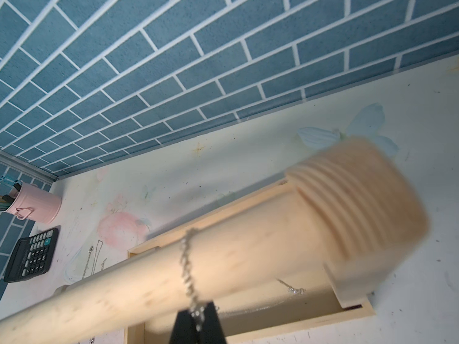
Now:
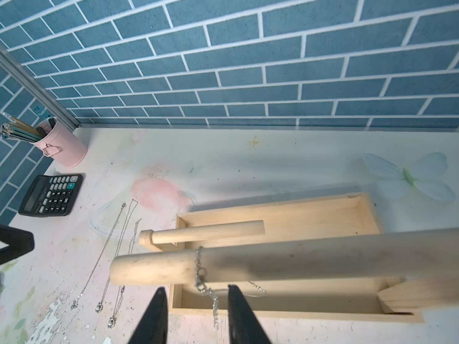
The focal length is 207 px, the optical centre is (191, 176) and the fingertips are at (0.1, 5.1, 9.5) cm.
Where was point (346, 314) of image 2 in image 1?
[300, 322]
